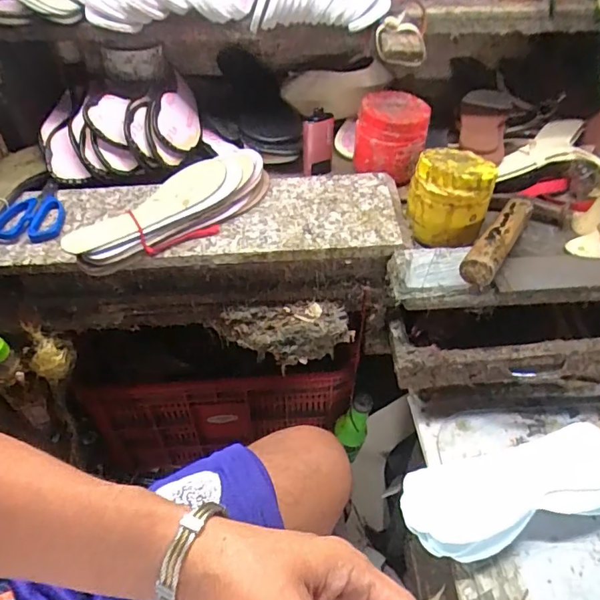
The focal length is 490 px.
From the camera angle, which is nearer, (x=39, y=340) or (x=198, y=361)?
(x=39, y=340)

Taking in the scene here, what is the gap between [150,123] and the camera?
66.2 cm

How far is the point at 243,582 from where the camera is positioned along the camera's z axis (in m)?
0.247

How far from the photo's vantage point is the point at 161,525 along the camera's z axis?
27.8cm

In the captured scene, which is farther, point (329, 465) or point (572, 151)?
point (572, 151)

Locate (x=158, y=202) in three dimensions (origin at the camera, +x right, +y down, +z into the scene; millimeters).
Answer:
(-173, -119, 600)

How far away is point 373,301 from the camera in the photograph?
622mm

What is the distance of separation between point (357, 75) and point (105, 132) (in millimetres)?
387

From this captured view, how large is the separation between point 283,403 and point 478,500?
1.471ft

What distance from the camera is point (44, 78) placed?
711 mm

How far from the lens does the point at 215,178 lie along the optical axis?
2.046ft

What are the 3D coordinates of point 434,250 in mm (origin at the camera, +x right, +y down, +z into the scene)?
(161, -59, 584)

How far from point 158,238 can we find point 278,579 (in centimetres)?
42.9

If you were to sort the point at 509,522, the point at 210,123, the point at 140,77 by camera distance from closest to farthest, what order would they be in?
1. the point at 509,522
2. the point at 210,123
3. the point at 140,77

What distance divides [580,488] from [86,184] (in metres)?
0.715

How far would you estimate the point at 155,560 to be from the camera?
27.2cm

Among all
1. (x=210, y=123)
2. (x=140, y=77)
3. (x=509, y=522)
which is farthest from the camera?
(x=140, y=77)

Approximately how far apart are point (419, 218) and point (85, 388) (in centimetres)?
62.0

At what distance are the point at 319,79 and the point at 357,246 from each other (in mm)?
342

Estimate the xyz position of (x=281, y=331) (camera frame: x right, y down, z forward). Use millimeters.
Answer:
(-23, 39, 616)

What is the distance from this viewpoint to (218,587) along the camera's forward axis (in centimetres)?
25.0

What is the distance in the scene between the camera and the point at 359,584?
0.266 m

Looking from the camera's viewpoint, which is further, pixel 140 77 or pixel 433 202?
pixel 140 77
